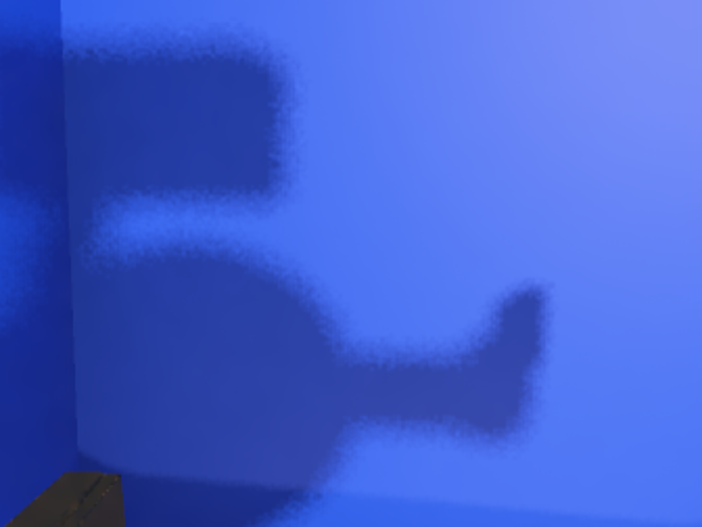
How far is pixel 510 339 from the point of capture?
0.939 ft

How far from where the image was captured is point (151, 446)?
1.045 ft

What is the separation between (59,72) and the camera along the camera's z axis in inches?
11.24

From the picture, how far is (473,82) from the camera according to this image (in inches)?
10.49

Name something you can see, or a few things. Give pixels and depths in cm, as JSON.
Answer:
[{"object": "bin", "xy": [471, 214], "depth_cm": 27.8}]

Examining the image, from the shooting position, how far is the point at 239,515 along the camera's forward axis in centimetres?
32.1

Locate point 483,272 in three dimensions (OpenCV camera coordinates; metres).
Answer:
(0.044, 0.003, 0.282)

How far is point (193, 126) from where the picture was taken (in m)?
0.285

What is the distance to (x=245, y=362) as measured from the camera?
304 millimetres

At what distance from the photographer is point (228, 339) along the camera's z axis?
303mm
